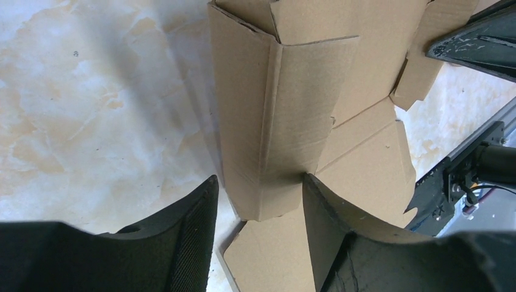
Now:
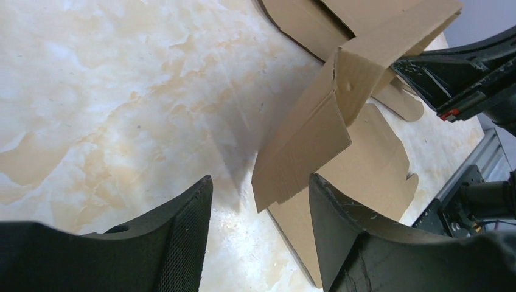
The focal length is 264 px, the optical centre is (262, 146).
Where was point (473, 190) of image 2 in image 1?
[489, 153]
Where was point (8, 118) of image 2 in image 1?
out of view
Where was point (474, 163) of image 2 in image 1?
[501, 119]
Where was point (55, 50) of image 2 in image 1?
out of view
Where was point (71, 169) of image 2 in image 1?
out of view
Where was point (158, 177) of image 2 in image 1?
[111, 131]
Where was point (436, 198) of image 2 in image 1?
[448, 156]
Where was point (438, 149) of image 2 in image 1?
[472, 101]
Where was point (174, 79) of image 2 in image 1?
out of view
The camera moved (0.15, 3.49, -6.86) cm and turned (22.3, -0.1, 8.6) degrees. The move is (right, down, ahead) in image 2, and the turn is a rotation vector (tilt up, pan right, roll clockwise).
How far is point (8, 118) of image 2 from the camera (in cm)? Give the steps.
In image 1: out of view, so can't triangulate
Estimated depth ≈ 16.2 cm
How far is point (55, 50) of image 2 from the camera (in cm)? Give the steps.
In image 1: out of view, so can't triangulate
Estimated depth ≈ 18.3 cm
